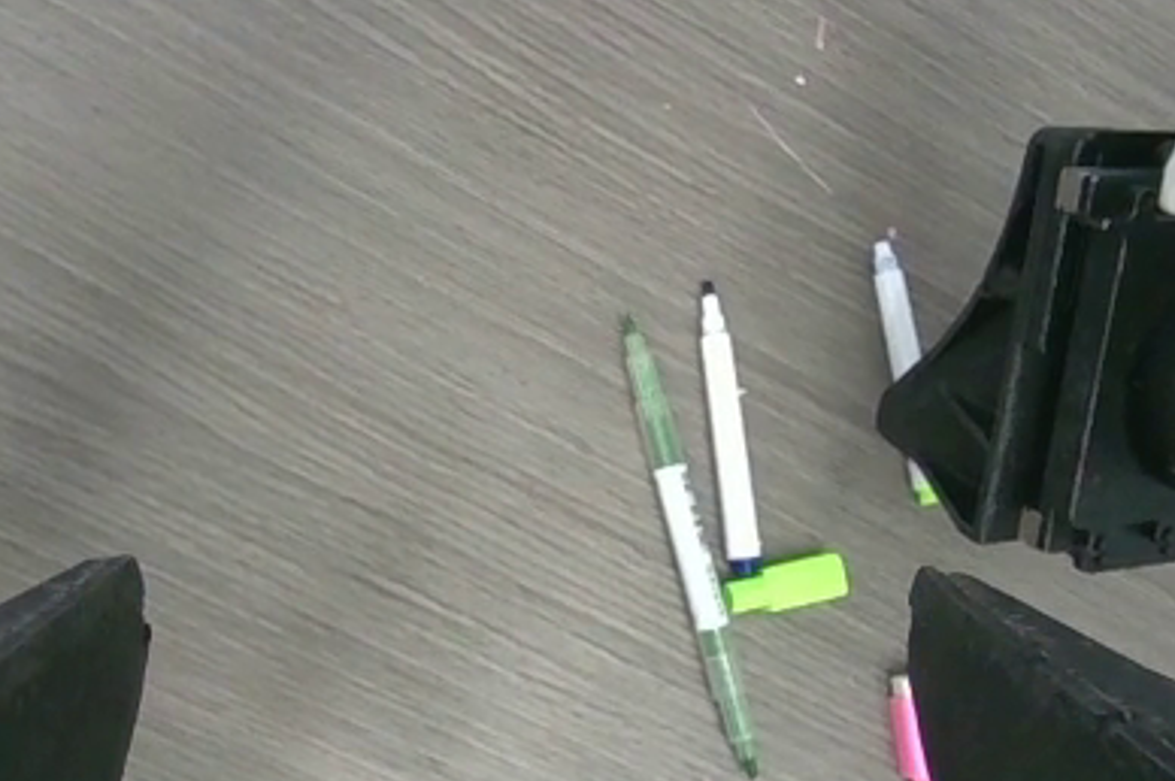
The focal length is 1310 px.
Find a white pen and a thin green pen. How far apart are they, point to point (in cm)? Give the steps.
White pen: pixel (737, 494), depth ≈ 38.3 cm
Thin green pen: pixel (701, 585), depth ≈ 37.6 cm
Gap in the image plane ≈ 2.8 cm
Depth gap = 38.3 − 37.6 = 0.7 cm
Straight-line distance = √(gap in the image plane² + depth gap²) = √(2.8² + 0.7²) = 2.9 cm
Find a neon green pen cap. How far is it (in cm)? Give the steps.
Location: (807, 582)
Opposite edges: (727, 598), (845, 572)
Span in pixels = √((845 − 727)² + (598 − 572)²) = 121 px
Physical span ≈ 3.6 cm
Depth = focal length × physical span ÷ span in pixels = 1310 × 3.6 ÷ 121 = 39.0 cm
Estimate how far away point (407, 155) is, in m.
0.38
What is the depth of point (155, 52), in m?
0.37
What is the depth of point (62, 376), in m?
0.35
